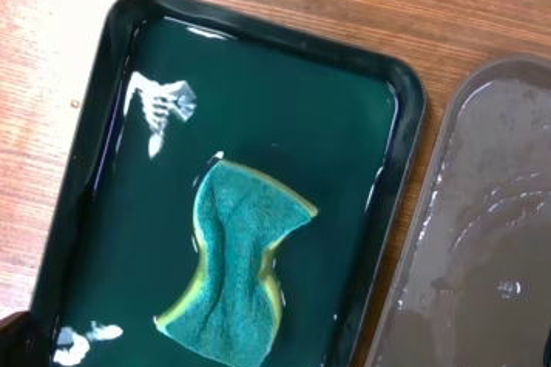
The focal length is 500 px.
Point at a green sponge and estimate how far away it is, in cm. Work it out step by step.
Location: (223, 319)
Edge pixels: (205, 357), (266, 174)
Size in the image = √((266 - 205)² + (357 - 174)²) = 193 px
Real size ≈ 11.6 cm
Depth = focal length · real size / size in the image = 500 · 11.6 / 193 = 30.1 cm
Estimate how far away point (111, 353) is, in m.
0.32
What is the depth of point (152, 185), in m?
0.32
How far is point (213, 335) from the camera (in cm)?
29.8
